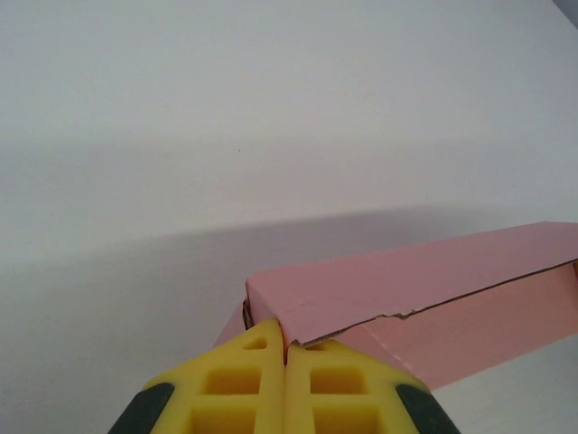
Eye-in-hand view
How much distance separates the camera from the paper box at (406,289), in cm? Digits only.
10.4
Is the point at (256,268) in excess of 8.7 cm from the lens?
Yes
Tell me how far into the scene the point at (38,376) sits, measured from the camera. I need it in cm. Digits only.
15.7
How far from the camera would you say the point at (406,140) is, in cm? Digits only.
29.0
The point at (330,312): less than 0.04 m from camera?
No
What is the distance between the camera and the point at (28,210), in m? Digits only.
0.186
